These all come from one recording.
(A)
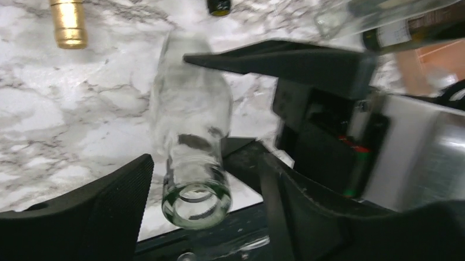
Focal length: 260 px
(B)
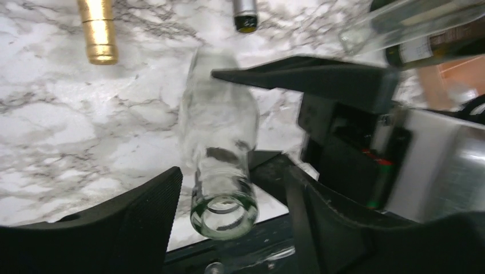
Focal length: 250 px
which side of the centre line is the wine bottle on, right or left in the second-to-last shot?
right

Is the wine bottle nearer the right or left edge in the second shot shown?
right

